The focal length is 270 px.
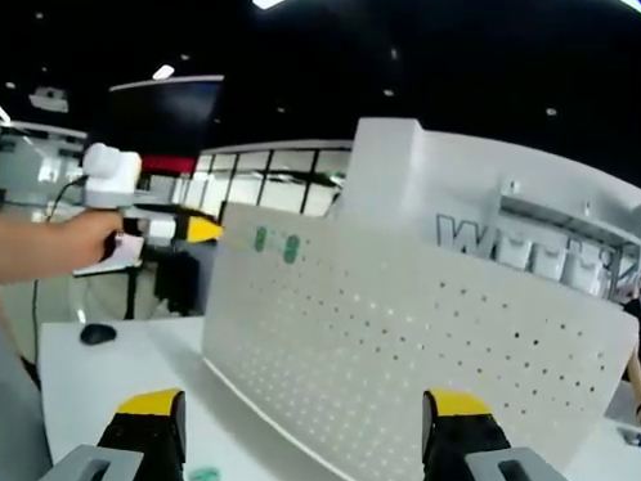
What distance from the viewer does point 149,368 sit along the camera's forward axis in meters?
0.440

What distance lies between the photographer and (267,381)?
423 millimetres

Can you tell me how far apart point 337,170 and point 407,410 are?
3987 mm

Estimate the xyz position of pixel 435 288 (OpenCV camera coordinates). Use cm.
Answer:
(13.2, 5.2, 28.8)

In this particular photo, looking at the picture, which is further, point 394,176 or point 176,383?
point 394,176

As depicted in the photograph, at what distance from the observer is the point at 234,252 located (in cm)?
51.4

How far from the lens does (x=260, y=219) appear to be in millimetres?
478

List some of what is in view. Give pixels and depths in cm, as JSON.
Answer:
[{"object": "upright white perforated mounting plate", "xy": [402, 346], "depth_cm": 30.0}]

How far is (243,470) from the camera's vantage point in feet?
0.912

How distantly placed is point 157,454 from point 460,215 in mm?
2888

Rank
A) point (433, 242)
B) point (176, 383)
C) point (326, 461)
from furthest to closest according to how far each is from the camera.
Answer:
point (433, 242), point (176, 383), point (326, 461)

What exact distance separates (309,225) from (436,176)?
2701 millimetres

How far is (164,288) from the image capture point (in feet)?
8.503

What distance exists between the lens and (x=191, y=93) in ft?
2.305

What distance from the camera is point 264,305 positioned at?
448mm

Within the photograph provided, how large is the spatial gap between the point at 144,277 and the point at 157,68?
289.8 cm

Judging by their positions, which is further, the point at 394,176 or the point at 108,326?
the point at 394,176

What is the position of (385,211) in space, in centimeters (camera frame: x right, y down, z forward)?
(66.9, -30.4, 275.0)
